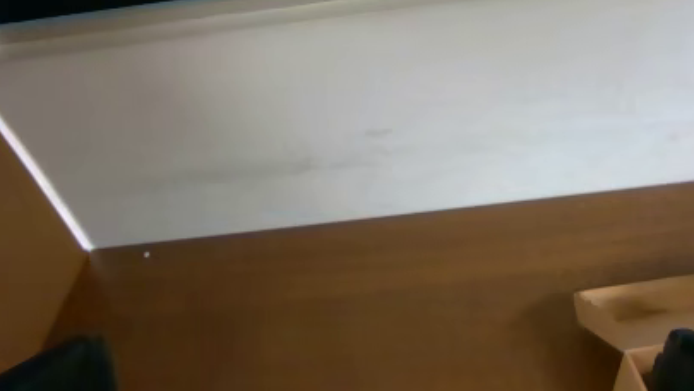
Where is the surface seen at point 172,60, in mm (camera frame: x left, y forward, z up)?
(228, 740, 177)

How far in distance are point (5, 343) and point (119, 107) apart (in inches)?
13.57

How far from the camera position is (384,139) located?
822 millimetres

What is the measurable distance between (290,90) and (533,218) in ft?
1.41

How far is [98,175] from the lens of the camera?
87.7cm

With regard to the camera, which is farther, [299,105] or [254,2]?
[299,105]

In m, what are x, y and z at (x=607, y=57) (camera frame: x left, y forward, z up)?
(-0.356, 0.723, 0.188)

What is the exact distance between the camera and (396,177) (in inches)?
34.34

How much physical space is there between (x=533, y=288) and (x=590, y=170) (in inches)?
9.02

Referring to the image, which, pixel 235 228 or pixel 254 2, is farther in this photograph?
pixel 235 228

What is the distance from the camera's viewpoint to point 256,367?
760mm

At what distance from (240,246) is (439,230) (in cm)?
32.4

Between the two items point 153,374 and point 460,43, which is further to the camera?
point 153,374

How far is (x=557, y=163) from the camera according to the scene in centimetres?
85.0

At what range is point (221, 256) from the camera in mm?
923

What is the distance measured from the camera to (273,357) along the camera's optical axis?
0.77 meters

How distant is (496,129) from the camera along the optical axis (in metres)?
0.81

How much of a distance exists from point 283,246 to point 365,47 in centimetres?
36.0

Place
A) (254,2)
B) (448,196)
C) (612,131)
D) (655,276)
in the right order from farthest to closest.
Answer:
(448,196) → (612,131) → (655,276) → (254,2)

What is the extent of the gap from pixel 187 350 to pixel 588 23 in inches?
27.42

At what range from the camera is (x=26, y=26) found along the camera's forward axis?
2.470 feet

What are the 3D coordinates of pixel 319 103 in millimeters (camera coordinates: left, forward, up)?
(37, 781, 129)

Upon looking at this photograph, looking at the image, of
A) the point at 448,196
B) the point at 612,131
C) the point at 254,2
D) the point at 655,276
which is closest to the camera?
the point at 254,2
